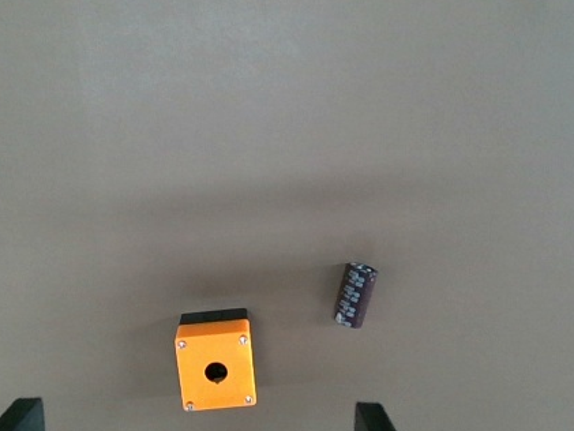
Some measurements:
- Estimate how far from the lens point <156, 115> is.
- Its depth is about 506 mm.
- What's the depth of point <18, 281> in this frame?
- I'd estimate 525 mm.
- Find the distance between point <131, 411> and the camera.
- That's 571 mm.
